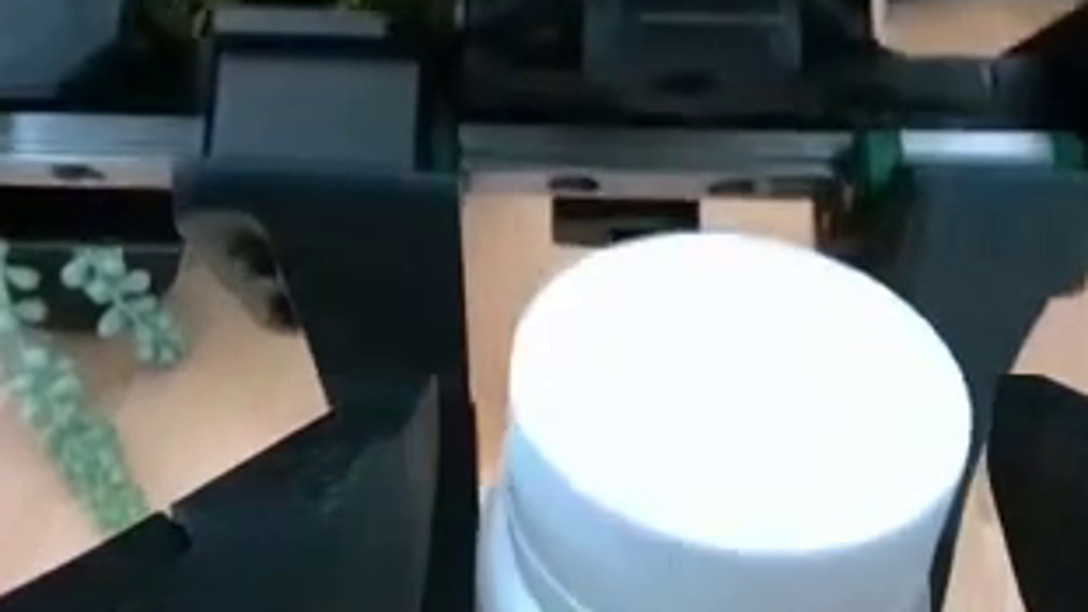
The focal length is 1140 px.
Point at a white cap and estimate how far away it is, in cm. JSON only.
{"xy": [736, 389], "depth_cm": 8.7}
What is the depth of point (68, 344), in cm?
42.0
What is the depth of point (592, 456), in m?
0.082
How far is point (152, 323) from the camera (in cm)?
39.3
